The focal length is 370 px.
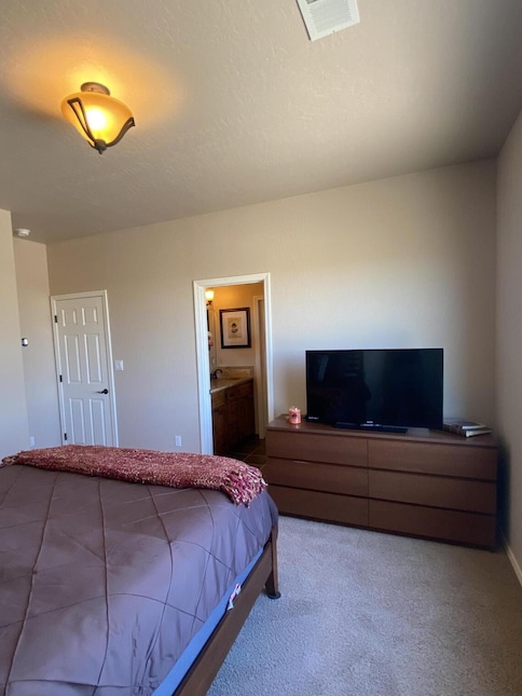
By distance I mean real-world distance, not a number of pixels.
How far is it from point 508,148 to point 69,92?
272cm

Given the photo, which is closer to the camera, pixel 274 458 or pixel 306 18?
pixel 306 18

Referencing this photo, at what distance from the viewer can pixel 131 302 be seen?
4284 mm

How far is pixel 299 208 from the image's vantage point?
3.56 metres

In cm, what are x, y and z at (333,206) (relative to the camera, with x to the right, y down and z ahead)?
(64, -125, 345)

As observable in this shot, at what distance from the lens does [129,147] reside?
8.27 feet

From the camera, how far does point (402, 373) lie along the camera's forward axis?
2877 millimetres

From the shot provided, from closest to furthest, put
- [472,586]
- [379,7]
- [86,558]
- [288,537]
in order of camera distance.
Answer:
[86,558], [379,7], [472,586], [288,537]

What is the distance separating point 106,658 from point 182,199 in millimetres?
3384

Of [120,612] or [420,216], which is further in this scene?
[420,216]

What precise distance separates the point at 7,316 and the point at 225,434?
268 centimetres

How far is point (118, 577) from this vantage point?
42.9 inches

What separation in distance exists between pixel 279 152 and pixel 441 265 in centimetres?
156

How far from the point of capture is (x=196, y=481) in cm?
172

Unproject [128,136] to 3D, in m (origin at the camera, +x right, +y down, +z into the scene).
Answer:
(-0.84, -1.32, 2.39)

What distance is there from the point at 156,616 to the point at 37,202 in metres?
3.54

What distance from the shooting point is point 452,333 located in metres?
3.09

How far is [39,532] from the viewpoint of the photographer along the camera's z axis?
136 centimetres

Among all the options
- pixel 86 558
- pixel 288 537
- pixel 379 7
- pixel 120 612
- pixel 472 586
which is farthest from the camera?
pixel 288 537

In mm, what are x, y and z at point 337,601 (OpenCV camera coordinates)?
(421, 1424, 2044)

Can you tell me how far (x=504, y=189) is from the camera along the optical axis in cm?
274

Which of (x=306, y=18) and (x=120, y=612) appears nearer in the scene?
(x=120, y=612)

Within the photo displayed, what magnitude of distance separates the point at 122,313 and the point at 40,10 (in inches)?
121
